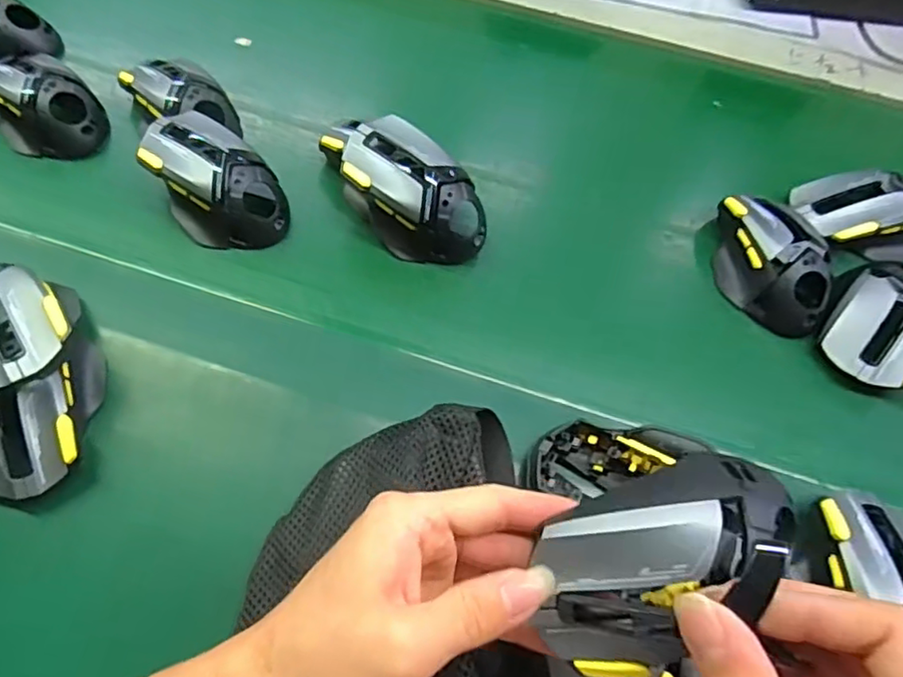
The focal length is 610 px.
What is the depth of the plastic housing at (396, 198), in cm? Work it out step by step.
Edge pixels: (352, 120), (465, 264)
Real size ≈ 13.4 cm
Size in pixels = √((465 − 352)² + (264 − 120)²) = 183 px
Distance from the camera = focal length × real size ÷ size in pixels = 610 × 13.4 ÷ 183 = 44.7 cm
